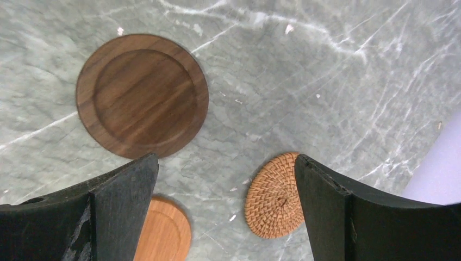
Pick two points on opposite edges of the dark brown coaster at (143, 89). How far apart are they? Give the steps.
True size ~ 8.9 cm
Opposite edges: (76, 99), (207, 93)
Size in the image = sqrt((207 - 76)**2 + (99 - 93)**2) = 131 px
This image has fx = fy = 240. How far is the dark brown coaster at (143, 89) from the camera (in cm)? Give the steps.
Distance from the camera = focal length * true size / size in the image = 240 * 8.9 / 131 = 16.3 cm
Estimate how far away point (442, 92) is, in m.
0.36
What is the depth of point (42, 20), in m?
0.14
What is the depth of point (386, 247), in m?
0.06
